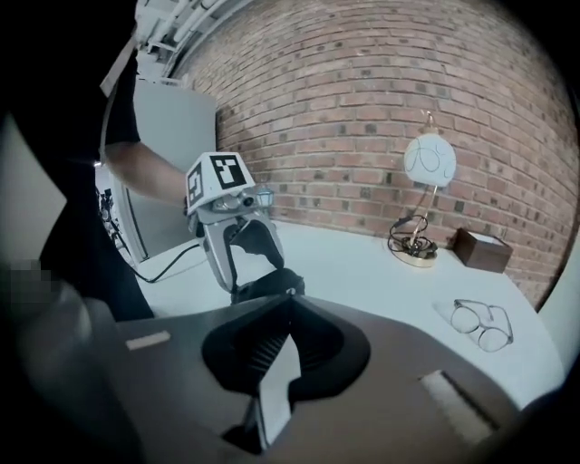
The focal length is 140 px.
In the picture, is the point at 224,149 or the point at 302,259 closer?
the point at 302,259

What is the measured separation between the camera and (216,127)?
73.0cm

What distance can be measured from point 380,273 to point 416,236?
190 millimetres

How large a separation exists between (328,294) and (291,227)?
0.396m

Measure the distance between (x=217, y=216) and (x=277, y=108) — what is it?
0.637 metres

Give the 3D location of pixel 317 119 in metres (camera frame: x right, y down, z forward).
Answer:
(0.098, -0.434, 0.460)

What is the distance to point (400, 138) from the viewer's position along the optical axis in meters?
0.349

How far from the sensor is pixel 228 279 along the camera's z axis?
15.3cm

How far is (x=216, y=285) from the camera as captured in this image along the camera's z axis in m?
0.290

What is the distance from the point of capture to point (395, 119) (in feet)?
1.086

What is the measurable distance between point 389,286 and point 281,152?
0.640 metres

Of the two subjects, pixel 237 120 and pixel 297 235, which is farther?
pixel 237 120

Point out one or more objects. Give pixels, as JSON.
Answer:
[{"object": "brown box", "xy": [482, 249]}, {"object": "globe lamp", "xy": [430, 161]}, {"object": "brick wall", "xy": [363, 91]}]

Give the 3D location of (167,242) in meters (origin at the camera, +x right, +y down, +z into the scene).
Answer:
(-0.621, 0.073, 0.533)

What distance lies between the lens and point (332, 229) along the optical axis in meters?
0.587

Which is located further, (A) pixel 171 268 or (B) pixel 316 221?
(B) pixel 316 221

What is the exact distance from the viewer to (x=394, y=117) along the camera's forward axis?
330 mm

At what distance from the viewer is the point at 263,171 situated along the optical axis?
666 millimetres
